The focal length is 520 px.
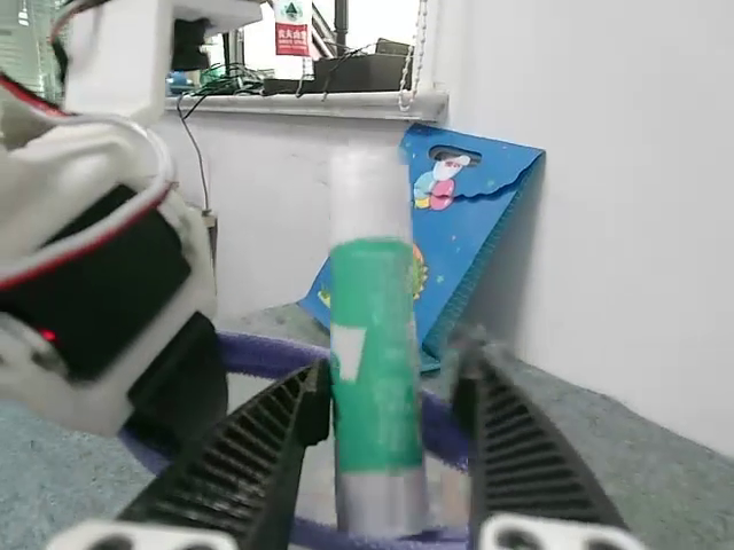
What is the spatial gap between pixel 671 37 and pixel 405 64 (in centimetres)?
34.8

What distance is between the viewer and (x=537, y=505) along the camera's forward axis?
82mm

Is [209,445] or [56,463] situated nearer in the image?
[209,445]

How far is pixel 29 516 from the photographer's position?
0.32 m

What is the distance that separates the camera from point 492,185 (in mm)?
512

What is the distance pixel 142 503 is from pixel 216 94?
114.1cm

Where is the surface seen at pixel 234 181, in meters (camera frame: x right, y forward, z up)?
(-0.301, 1.079, 0.196)

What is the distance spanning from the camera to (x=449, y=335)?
0.51m

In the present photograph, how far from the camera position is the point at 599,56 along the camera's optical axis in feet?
1.49

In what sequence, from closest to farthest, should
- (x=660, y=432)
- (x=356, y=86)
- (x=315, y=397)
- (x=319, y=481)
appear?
(x=315, y=397)
(x=319, y=481)
(x=660, y=432)
(x=356, y=86)

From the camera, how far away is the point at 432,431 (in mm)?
124

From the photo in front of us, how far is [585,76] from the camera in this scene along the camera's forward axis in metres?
0.47

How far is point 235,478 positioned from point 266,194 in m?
0.92

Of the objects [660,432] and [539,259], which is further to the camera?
[539,259]

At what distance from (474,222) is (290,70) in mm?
584

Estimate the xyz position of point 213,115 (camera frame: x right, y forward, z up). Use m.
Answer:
(-0.355, 1.116, 0.346)

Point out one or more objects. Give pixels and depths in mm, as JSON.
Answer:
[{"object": "glue stick", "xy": [369, 390], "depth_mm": 116}, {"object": "pouch", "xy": [270, 351], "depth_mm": 135}]

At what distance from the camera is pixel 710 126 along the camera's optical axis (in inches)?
15.43
